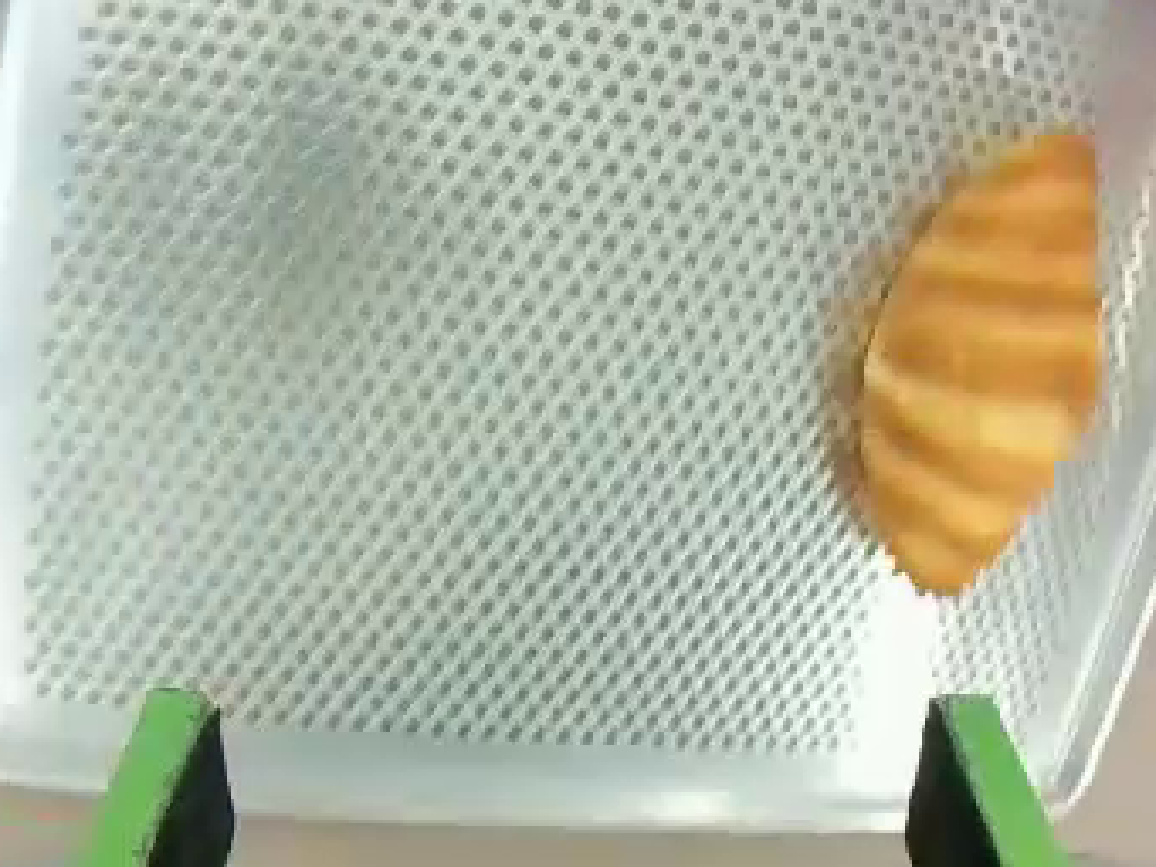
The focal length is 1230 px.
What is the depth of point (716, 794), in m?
0.398
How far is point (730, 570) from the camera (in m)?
0.378
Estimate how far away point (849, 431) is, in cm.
37.6
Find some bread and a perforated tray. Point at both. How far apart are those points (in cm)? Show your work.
Bread: at (984, 350), depth: about 33.0 cm
Perforated tray: at (455, 123), depth: about 32.6 cm
Difference across the image: about 15.9 cm
Depth difference = 33.0 - 32.6 = 0.4 cm
Straight-line distance = sqrt(difference across the image^2 + depth difference^2) = sqrt(15.9^2 + 0.4^2) = 15.9 cm
